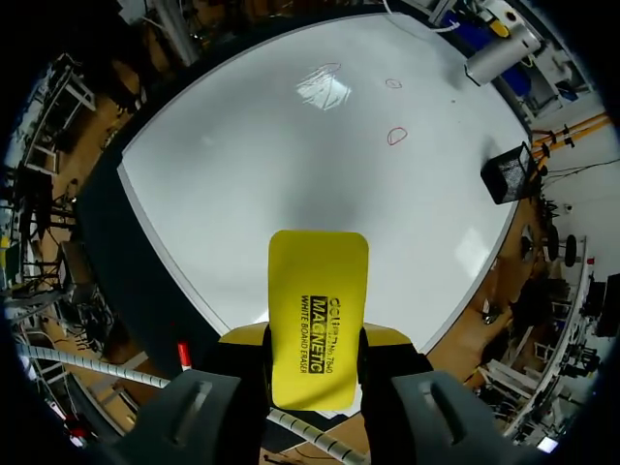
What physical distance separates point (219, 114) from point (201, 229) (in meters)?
0.17

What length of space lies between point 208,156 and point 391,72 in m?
0.34

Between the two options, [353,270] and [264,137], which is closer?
[353,270]

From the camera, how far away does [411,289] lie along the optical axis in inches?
9.53

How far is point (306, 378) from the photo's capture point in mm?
83

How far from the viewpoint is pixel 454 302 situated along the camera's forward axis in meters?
0.25

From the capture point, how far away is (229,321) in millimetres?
223

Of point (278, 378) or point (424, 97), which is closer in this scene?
point (278, 378)

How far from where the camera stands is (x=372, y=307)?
9.32 inches

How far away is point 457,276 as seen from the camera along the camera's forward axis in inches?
9.81

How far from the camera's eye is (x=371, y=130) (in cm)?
25.0

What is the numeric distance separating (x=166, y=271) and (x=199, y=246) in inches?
2.66

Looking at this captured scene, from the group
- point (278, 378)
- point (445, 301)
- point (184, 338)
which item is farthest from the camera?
point (445, 301)

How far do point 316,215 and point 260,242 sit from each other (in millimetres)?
73

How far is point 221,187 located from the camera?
0.23 m

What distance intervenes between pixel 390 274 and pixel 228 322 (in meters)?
0.21

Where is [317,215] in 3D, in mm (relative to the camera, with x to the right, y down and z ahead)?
(2, -25, 237)

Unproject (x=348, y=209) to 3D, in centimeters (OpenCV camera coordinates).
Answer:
(4.0, -3.3, 24.1)

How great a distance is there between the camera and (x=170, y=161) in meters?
0.23

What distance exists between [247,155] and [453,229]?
305mm

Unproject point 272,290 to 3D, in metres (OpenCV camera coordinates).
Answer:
(-0.019, 0.024, 0.089)

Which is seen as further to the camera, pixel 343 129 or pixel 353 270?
pixel 343 129

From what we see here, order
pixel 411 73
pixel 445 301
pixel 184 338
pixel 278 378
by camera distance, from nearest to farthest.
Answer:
pixel 278 378, pixel 184 338, pixel 445 301, pixel 411 73
